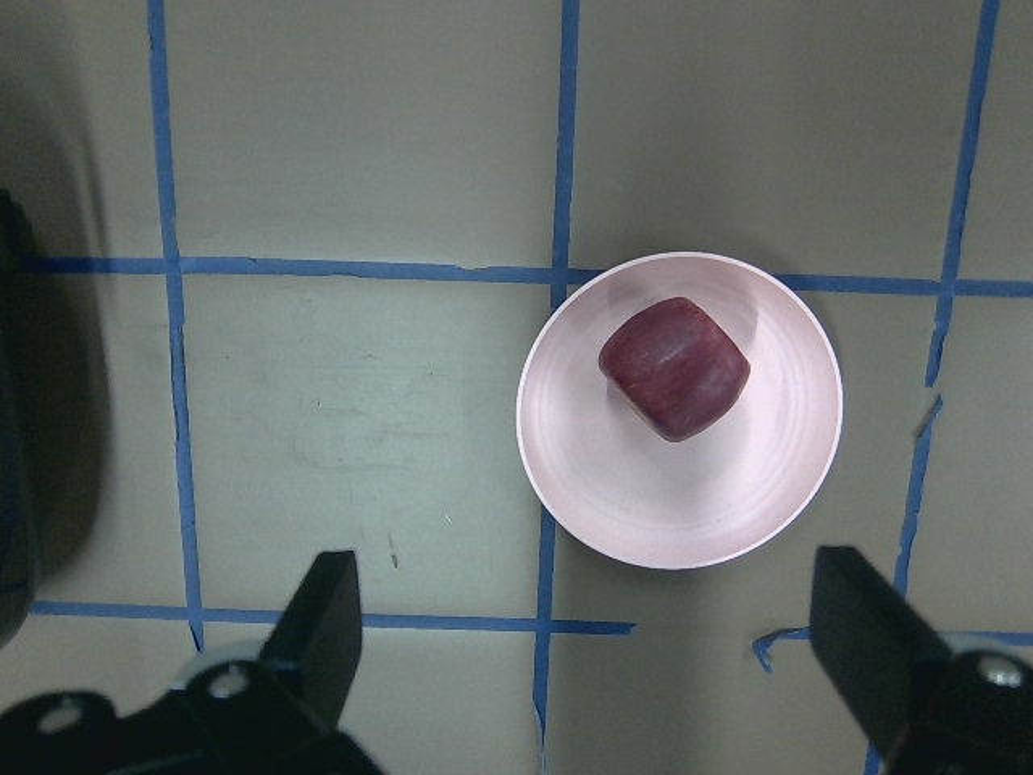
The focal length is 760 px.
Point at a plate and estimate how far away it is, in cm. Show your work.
Location: (678, 499)
Opposite edges: (517, 410), (843, 410)
Span in pixels = 843 − 517 = 326 px
Physical span ≈ 19.7 cm
Distance = focal length × physical span / span in pixels = 760 × 19.7 / 326 = 45.9 cm
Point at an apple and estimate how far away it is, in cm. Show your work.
Location: (673, 368)
Opposite edges: (630, 319), (723, 415)
Span in pixels = √((723 − 630)² + (415 − 319)²) = 134 px
Physical span ≈ 7.4 cm
Distance = focal length × physical span / span in pixels = 760 × 7.4 / 134 = 42.0 cm
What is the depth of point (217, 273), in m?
0.466
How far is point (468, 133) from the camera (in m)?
0.447
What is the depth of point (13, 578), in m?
0.447
